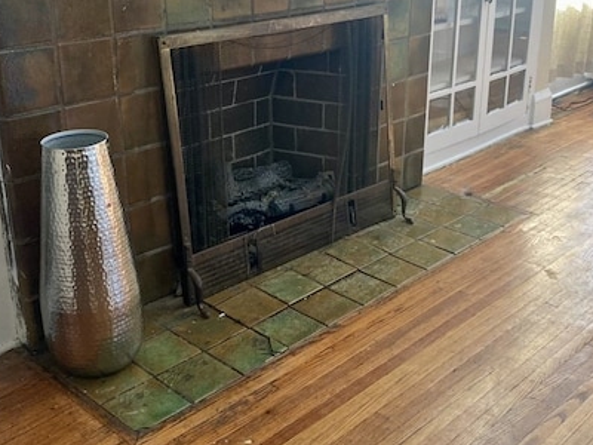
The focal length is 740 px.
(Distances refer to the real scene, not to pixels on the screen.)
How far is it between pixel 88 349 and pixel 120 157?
0.55m

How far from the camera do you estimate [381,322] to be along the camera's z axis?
7.61ft

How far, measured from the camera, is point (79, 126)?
2.06m

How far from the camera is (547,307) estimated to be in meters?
2.38

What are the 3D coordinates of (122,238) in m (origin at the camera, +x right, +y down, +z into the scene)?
(-0.46, 0.04, 2.00)

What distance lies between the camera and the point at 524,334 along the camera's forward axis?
2245mm

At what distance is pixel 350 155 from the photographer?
289cm

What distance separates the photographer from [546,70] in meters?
4.11

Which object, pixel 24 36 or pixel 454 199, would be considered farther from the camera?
pixel 454 199

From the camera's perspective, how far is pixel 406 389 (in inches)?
79.5

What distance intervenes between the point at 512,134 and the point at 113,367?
278 centimetres

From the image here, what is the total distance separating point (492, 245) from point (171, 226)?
1.23 metres

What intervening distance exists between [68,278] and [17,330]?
14.7 inches

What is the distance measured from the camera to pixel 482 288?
2.50 meters

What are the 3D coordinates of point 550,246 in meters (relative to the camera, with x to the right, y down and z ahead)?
(0.97, 0.09, 2.79)

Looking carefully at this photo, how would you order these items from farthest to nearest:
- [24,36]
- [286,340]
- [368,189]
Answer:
[368,189] > [286,340] > [24,36]

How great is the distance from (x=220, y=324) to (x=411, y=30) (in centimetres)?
144

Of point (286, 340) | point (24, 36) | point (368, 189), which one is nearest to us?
point (24, 36)

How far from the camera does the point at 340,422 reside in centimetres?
190

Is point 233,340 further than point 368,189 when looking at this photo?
No

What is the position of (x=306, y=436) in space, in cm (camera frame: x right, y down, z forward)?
(3, 52, 186)

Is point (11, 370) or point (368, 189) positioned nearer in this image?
point (11, 370)

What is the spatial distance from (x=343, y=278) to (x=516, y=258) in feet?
2.18
